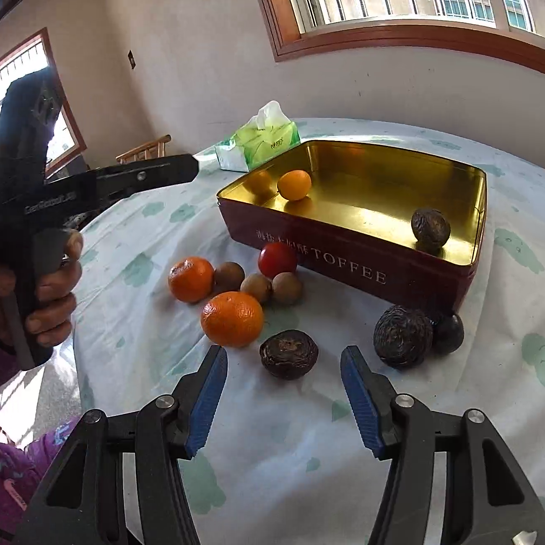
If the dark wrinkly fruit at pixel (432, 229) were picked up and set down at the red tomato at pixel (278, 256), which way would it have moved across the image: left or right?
left

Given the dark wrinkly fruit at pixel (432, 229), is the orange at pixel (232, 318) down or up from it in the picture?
down

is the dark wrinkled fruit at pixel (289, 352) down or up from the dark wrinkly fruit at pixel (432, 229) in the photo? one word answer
down

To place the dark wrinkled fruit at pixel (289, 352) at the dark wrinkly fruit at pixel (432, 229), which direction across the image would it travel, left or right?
right

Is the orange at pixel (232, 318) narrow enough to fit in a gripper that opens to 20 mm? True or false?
false

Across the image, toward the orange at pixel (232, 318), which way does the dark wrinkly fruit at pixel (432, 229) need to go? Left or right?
left

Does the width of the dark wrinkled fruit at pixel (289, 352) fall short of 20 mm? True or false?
false

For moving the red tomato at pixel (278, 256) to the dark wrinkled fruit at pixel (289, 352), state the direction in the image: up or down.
down

